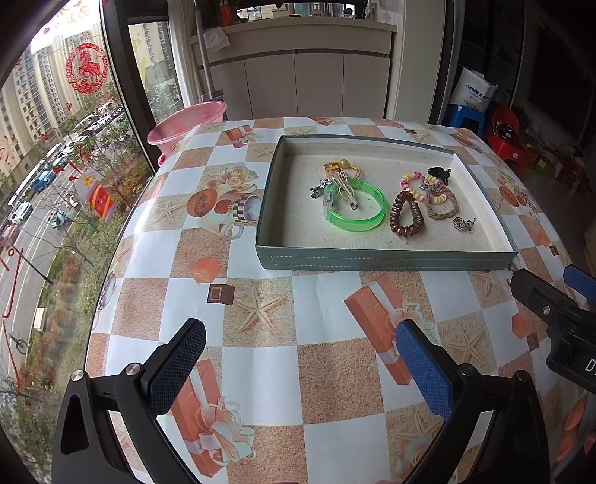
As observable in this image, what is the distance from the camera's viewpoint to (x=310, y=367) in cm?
16.6

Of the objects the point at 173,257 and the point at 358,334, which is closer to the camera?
the point at 358,334

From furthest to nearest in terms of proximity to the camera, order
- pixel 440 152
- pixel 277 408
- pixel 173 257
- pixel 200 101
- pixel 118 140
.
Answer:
pixel 200 101 > pixel 118 140 > pixel 440 152 > pixel 173 257 > pixel 277 408

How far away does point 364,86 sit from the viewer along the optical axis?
43.46 inches

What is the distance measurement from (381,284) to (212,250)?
0.568 feet

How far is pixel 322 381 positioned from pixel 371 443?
6.7cm

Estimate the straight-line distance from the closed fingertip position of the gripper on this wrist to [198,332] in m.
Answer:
0.060

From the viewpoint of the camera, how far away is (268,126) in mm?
408

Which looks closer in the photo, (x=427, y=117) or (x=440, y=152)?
(x=440, y=152)

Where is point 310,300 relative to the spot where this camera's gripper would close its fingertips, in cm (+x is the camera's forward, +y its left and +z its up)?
(6.9, -0.9, -0.5)

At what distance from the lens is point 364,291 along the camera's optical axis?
20.2 centimetres

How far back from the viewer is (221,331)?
18.1cm

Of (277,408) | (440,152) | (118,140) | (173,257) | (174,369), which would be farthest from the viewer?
(118,140)

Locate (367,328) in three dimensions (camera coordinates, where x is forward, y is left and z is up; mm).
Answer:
(182, -57, -63)

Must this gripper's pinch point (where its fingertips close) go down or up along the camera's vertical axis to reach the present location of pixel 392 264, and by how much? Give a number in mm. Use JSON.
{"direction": "up", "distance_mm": 26}

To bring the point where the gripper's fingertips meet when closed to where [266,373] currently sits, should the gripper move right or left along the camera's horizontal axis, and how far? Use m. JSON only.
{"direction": "left", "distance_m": 0.027}

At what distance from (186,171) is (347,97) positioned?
51.45 inches

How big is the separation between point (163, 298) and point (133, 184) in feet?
3.294

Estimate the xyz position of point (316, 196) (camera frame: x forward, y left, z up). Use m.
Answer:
(0.270, -0.019, 0.070)

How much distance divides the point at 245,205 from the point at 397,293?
0.647 feet

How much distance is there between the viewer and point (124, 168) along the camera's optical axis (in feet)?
2.494

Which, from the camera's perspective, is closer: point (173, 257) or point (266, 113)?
point (173, 257)

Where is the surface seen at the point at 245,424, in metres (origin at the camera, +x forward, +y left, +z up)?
(0.138, 0.043, -0.131)

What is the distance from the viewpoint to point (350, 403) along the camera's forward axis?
148 mm

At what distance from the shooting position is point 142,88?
0.653 metres

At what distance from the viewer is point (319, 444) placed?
0.128 meters

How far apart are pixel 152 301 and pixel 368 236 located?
0.760ft
